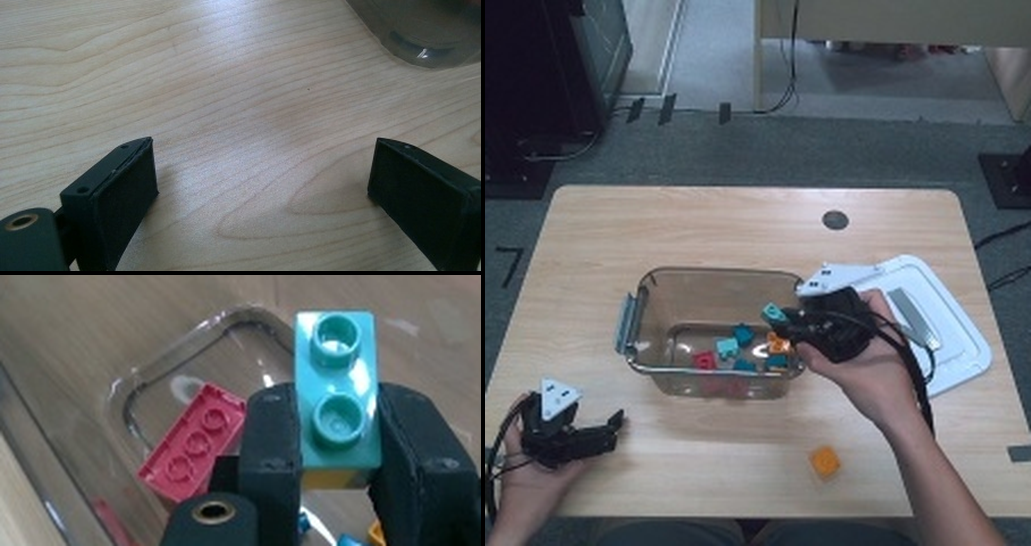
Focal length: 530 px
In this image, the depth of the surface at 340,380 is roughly 3.9 inches.
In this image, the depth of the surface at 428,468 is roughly 2.9 inches.
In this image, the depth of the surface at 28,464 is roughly 6.2 inches.
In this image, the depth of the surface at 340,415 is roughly 3.7 inches.
